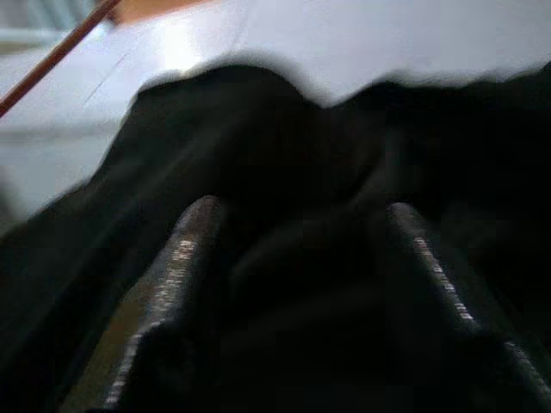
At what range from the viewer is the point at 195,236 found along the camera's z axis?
7.6 centimetres

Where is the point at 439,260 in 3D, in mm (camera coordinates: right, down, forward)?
(33, 11, 70)

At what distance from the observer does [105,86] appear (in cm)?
31.3

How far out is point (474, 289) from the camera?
63mm

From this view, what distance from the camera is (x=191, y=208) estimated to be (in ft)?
0.286

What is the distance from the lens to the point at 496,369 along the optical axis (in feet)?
0.188

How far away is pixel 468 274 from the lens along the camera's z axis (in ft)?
0.217

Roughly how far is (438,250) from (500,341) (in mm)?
20

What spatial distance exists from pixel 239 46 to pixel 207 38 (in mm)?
43

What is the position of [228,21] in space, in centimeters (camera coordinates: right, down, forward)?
(-5.8, -22.1, 42.3)

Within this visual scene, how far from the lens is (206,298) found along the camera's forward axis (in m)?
0.067

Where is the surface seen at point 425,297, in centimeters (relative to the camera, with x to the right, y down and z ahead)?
(2.9, 1.8, 6.8)

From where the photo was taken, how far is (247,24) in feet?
1.368

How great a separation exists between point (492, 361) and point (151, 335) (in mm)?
56

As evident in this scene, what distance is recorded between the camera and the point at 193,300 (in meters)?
0.062
